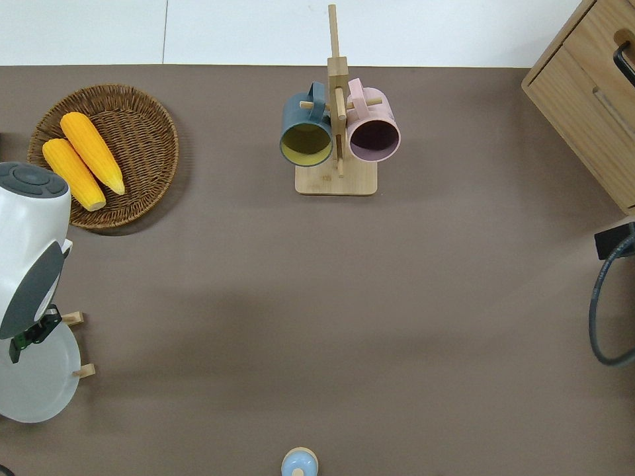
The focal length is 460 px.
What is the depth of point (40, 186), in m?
0.46
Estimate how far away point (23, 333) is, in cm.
61.9
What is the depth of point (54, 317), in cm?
64.8
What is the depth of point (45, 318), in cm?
64.7
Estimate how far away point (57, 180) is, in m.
0.48
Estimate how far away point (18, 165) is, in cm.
47.1
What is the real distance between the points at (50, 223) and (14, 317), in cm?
9.9
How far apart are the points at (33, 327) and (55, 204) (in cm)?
29.9
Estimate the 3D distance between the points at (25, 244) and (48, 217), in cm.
3.6
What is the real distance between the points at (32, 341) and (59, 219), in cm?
28.7
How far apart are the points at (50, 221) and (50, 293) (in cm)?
7.8
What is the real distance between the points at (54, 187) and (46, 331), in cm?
29.1
